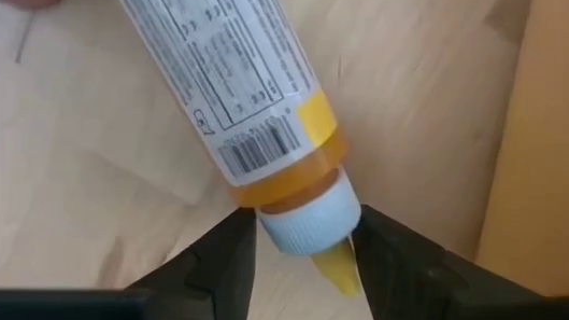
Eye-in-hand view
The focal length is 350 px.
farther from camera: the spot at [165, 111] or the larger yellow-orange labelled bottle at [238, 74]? spot at [165, 111]
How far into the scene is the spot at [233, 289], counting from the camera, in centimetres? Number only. 8.2
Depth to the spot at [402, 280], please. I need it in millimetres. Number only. 75
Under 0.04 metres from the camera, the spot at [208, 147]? No
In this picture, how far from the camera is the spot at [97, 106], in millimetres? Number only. 107
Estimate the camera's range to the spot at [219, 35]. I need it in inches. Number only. 2.9
